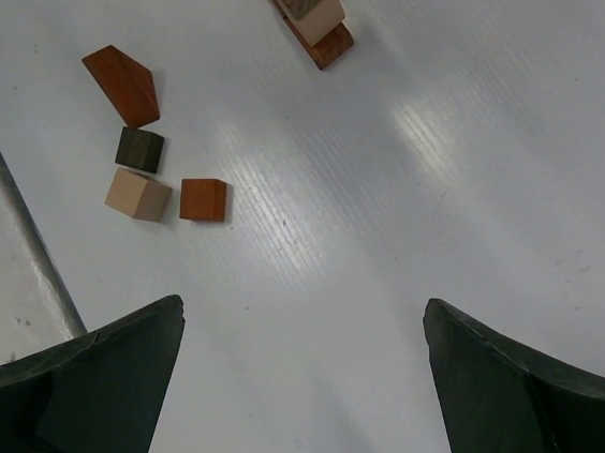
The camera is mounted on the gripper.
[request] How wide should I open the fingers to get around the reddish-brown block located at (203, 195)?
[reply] 32 mm.
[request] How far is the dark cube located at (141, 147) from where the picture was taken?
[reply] 322 mm.
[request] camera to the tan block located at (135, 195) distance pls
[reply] 303 mm.
